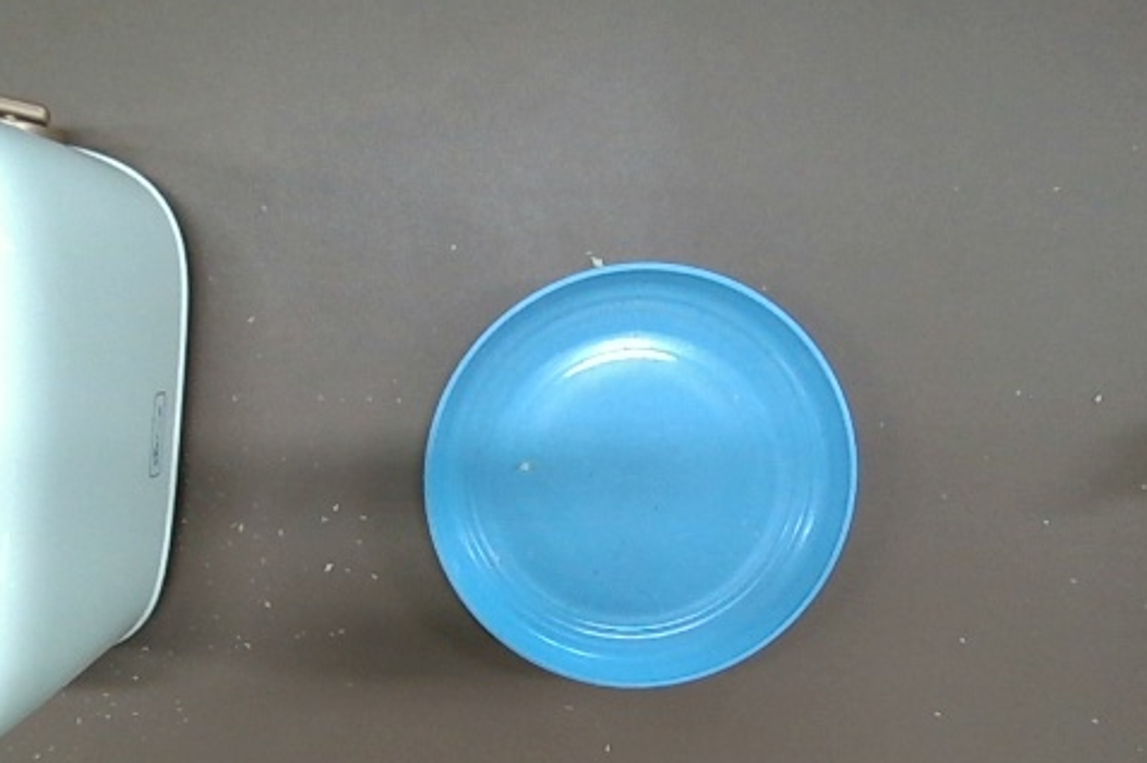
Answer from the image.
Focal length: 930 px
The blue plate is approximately 197 millimetres in width.
